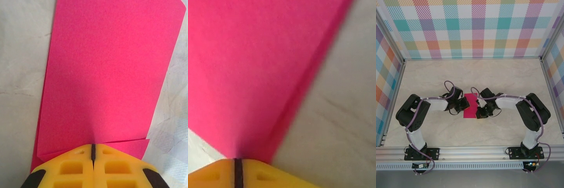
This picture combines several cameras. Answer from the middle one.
What's the z-distance of the paper at pixel (208,7) from the camera, in inches?
=> 2.9 in.
What is the depth value of pixel (194,89), in inches?
=> 3.5 in.
Let me know the depth of pixel (372,103). (Unit: inches)
=> 2.7 in.
What's the z-distance of pixel (196,7) from the camera, in inches?
=> 3.0 in.
